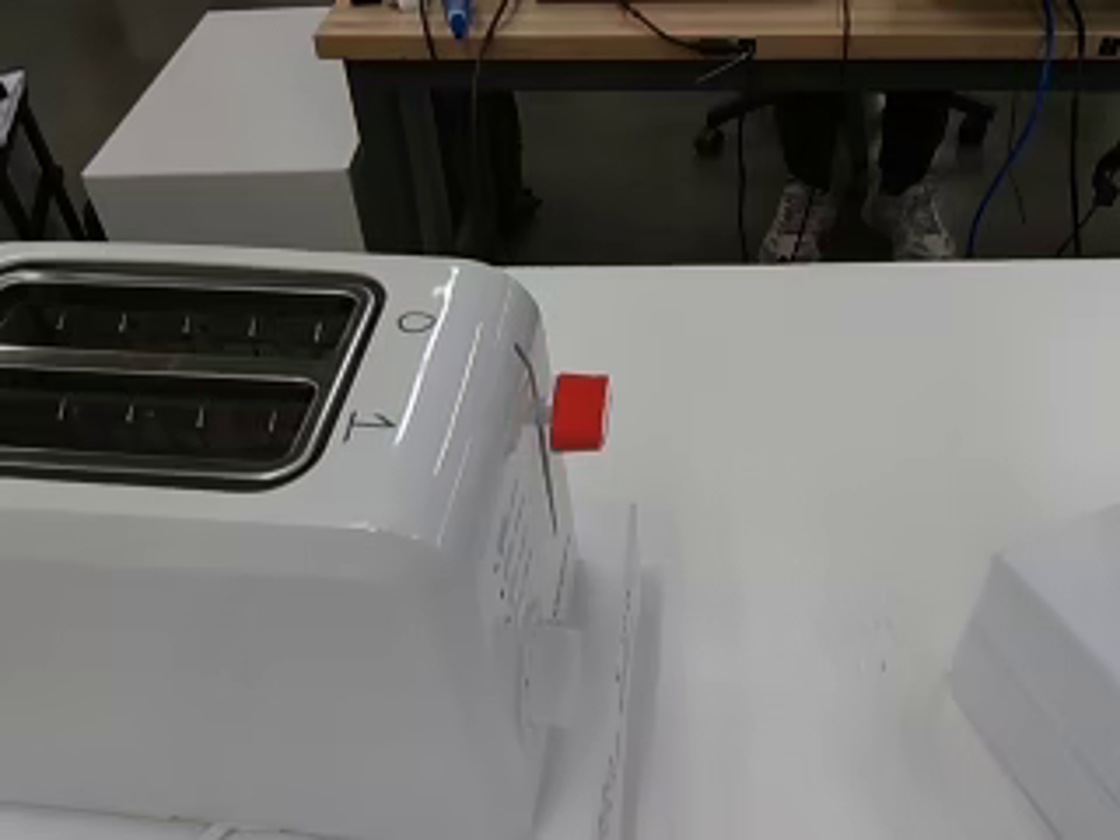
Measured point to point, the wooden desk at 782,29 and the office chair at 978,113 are 1.465 meters apart.
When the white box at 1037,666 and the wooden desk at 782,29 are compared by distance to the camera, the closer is the white box.
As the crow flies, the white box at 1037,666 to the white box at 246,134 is 1.380 meters.
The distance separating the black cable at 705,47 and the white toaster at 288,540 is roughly 1.039 meters.
